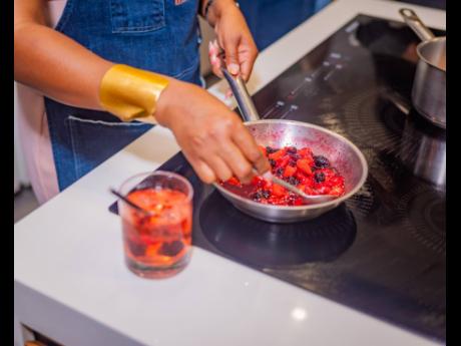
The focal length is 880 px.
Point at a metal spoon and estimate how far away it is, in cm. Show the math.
Position in the image: (298, 190)
Edges: (262, 176), (331, 200)
Span in pixels = √((331 - 262)² + (200 - 176)²) = 73 px
Physical span ≈ 9.7 cm
Distance from the camera = focal length × physical span / span in pixels = 880 × 9.7 / 73 = 116.9 cm
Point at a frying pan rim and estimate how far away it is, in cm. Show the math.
Position in the image: (309, 206)
Edges: (216, 188), (365, 159)
Span in pixels = √((365 - 216)² + (188 - 159)²) = 152 px
Physical span ≈ 21.0 cm
Distance from the camera = focal length × physical span / span in pixels = 880 × 21.0 / 152 = 121.6 cm
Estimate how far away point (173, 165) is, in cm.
131.1
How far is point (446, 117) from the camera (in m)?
1.448
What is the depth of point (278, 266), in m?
1.138
